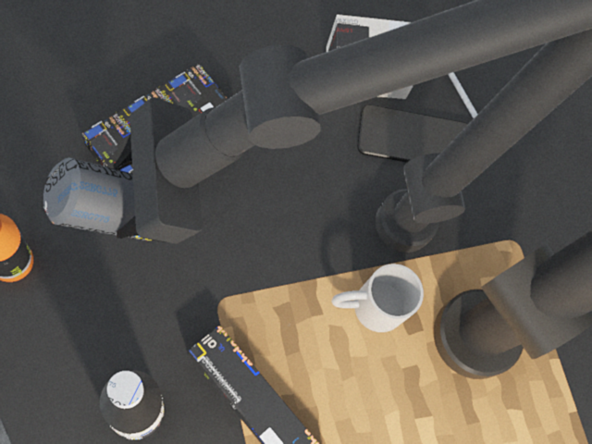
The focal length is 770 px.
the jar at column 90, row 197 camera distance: 73.4 centimeters
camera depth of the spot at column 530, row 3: 54.2 centimeters
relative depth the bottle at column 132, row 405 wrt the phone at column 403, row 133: -37.2 centimeters
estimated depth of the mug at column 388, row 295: 97.3 centimeters
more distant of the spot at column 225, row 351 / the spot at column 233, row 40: the spot at column 233, row 40
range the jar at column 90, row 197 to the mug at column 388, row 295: 41.0 centimeters
